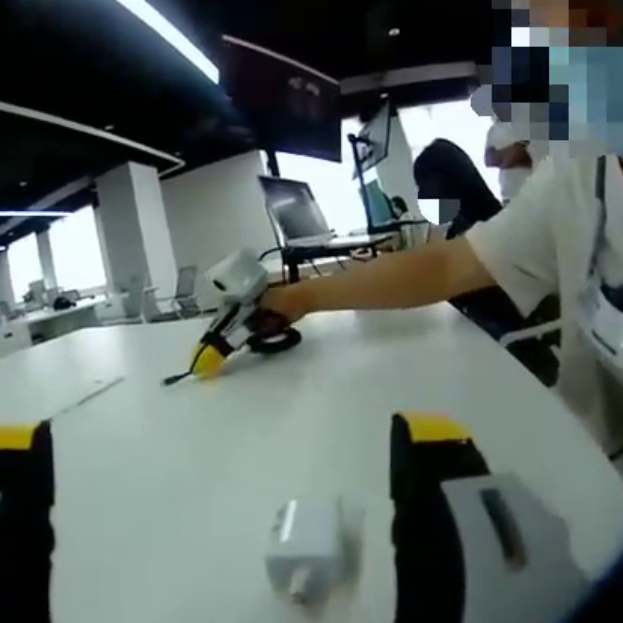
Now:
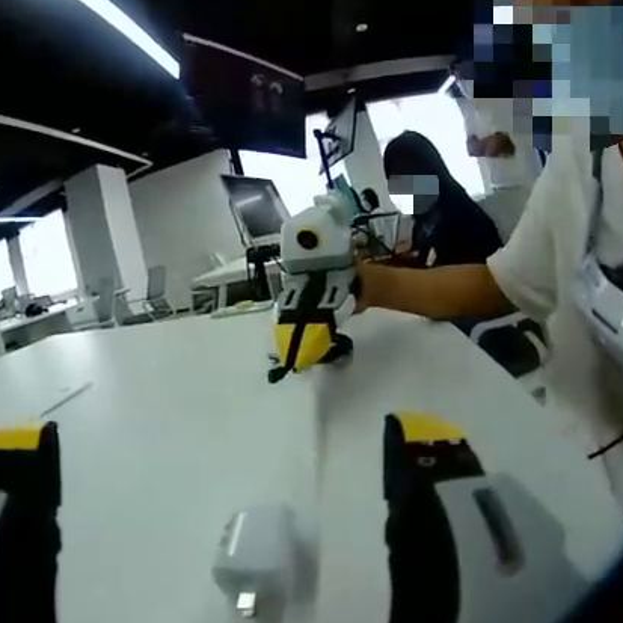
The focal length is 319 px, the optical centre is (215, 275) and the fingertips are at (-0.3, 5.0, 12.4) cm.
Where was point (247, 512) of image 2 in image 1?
[297, 499]
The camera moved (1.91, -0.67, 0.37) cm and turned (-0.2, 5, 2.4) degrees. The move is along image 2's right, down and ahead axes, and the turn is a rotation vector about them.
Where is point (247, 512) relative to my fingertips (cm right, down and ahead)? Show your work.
Match in image 1: (297, 499)
Lens distortion: too large to triangulate
Depth ≈ 13.7 cm
Right of the camera ≈ 1.7 cm
Down from the camera ≈ 12.8 cm
From the fingertips = (right, down, depth) − fingertips = (1.7, 12.8, 13.7) − (-0.3, 5.0, 12.4) = (2.0, 7.8, 1.3) cm
Is that point where the fingertips would close? no
